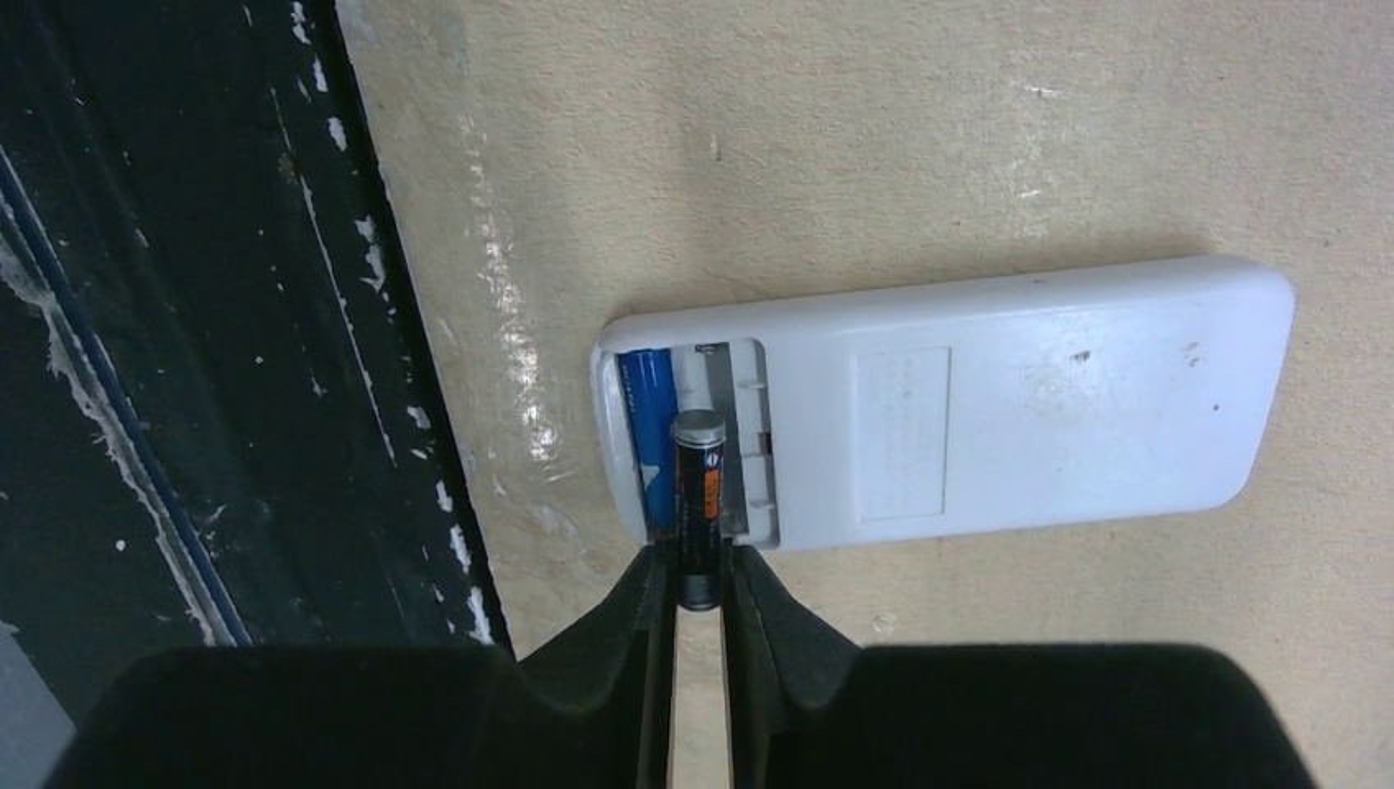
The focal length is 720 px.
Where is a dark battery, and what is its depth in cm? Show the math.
Pixel: (699, 426)
Edge pixels: (697, 410), (697, 610)
Span in the image = 610 − 410 = 200 px
Actual span ≈ 3.7 cm
Distance from the camera = focal length × actual span / span in the image = 720 × 3.7 / 200 = 13.3 cm
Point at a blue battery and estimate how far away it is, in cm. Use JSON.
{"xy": [646, 365], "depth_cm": 13.6}
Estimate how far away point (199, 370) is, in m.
0.145
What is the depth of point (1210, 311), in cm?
12.9
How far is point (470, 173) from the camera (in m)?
0.133
